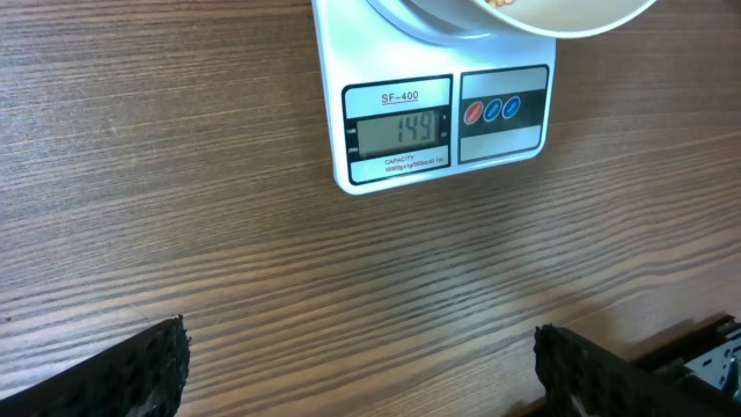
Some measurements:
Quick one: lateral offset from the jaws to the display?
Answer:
16 mm to the right
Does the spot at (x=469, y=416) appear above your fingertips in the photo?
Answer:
no
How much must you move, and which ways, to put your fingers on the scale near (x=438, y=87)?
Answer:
38 mm to the right; 40 mm up; 152 mm forward
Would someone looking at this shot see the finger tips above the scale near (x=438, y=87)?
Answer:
no
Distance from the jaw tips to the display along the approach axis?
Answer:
141 mm
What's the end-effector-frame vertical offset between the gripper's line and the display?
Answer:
17 mm up
